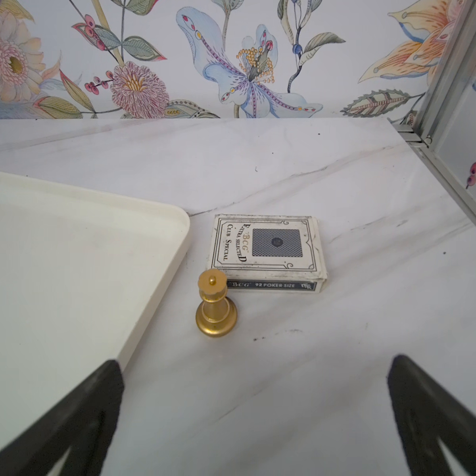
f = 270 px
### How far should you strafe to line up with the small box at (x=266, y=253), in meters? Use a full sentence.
For the fingers to line up with the small box at (x=266, y=253), the hand should shift 0.011 m to the right.

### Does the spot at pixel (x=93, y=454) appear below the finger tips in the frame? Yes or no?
Yes.

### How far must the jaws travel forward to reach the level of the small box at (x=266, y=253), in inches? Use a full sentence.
Counting only the direction the gripper points, the small box at (x=266, y=253) is ahead of the jaw tips by 4.7 in.

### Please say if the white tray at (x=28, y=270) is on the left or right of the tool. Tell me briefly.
The white tray at (x=28, y=270) lies to the gripper's left.

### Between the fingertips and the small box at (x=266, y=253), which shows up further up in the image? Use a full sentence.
The small box at (x=266, y=253) is further up in the image.

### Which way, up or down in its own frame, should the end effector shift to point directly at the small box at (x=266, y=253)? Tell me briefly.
Move down.

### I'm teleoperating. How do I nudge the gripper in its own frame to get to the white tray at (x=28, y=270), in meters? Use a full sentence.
It's 0.177 m to the left, 0.034 m down and 0.110 m forward.

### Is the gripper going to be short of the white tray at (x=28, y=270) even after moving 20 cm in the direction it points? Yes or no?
no

